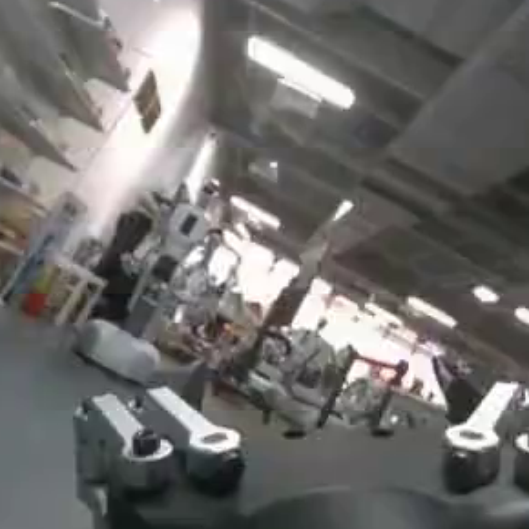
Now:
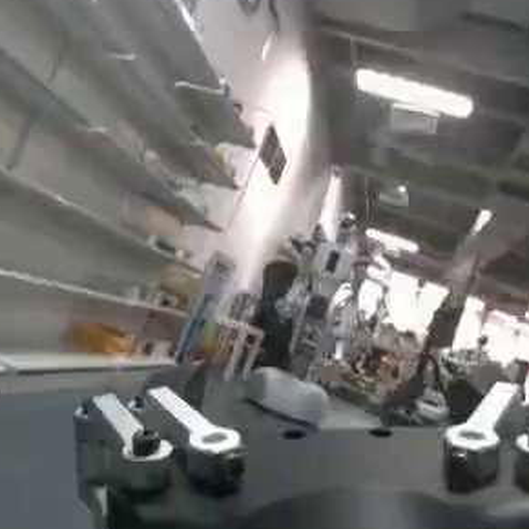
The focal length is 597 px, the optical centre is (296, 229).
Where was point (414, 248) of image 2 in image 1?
[275, 224]
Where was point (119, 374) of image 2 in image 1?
out of view
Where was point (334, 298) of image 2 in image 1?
[186, 259]
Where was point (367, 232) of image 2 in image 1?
[232, 200]
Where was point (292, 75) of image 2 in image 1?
[183, 25]
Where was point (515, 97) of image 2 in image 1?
[394, 100]
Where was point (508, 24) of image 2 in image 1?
[400, 29]
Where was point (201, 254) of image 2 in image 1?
[50, 191]
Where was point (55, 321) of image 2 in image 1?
out of view
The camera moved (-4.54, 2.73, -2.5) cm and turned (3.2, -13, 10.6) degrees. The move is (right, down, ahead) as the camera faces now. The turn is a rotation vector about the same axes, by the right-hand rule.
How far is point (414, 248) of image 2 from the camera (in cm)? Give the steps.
Match in image 1: (275, 224)
Lens distortion: small
With the camera's turn undone = (275, 224) rotated by (-3.2, 13, -10.6) degrees = (414, 249)
Shift in y = 249 - 248 = 1 px, too small to triangulate
Estimated depth ≈ 848.2 cm
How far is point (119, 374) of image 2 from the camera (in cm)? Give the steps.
Match in image 1: out of view, so can't triangulate
Estimated depth ≈ 313.7 cm
